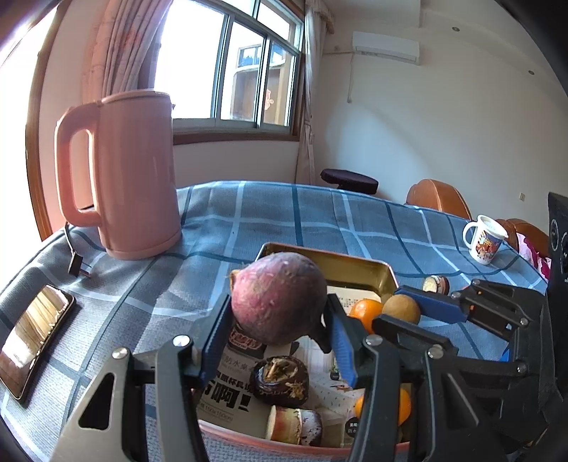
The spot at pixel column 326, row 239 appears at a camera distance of 0.34 m.
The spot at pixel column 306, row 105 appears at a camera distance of 1.98 m.
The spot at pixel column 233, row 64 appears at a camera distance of 1.15 m.
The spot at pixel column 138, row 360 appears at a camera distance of 0.06 m.
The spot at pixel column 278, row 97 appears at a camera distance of 1.83 m.
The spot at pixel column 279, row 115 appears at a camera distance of 1.97 m.
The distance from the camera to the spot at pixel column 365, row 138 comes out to 2.13 m.
